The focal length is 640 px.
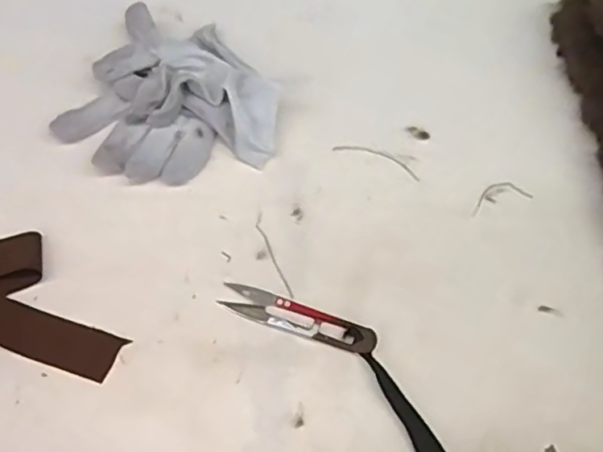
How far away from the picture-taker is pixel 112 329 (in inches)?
15.61

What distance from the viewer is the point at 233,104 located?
0.45 metres

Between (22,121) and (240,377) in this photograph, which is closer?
(240,377)

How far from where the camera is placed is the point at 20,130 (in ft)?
1.52

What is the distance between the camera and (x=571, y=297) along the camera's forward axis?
17.54 inches

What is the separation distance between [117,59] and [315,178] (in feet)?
0.57

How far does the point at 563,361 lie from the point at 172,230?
10.45 inches

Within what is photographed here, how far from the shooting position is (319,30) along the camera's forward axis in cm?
55.4

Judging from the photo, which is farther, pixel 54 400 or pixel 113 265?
pixel 113 265

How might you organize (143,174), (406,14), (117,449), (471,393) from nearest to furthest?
(117,449)
(471,393)
(143,174)
(406,14)

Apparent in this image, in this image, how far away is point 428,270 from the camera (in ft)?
1.45

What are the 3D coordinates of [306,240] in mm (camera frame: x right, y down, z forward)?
(2, 10, 440)

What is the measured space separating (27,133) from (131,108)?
0.08m

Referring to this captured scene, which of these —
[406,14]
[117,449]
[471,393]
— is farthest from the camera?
[406,14]

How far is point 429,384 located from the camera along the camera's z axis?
40.1cm

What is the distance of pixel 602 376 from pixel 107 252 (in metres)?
0.33

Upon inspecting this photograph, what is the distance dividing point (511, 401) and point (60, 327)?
285 mm

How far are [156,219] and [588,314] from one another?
29.2 cm

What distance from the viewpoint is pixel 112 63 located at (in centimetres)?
47.5

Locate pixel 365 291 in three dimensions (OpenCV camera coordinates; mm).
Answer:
(40, 43, 427)

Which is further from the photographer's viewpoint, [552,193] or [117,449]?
[552,193]

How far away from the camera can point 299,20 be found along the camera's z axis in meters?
0.56

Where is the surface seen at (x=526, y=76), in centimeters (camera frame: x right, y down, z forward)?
(17.8, -12.0, 54.6)
